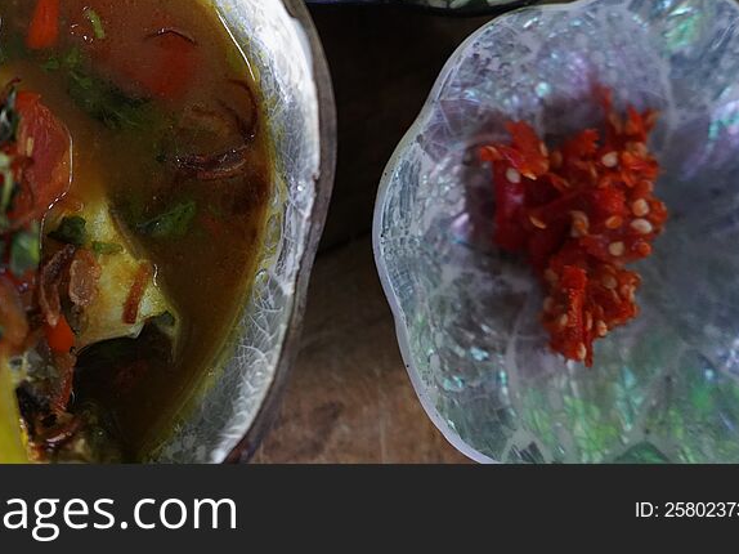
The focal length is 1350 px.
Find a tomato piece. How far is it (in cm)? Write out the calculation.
Location: (39, 159)
Opposite edges: (37, 95), (39, 218)
Size in the image = √((39 − 37)² + (218 − 95)²) = 123 px
Actual size ≈ 2.2 cm
Depth = focal length × actual size ÷ size in the image = 1350 × 2.2 ÷ 123 = 24.1 cm
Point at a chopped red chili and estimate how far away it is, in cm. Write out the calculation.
Location: (581, 220)
Opposite edges: (589, 365), (601, 94)
Size in the image = √((601 − 589)² + (365 − 94)²) = 271 px
Actual size ≈ 5.6 cm
Depth = focal length × actual size ÷ size in the image = 1350 × 5.6 ÷ 271 = 27.9 cm
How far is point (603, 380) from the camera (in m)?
0.290
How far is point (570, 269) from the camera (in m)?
0.275
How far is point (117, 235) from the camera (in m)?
0.251
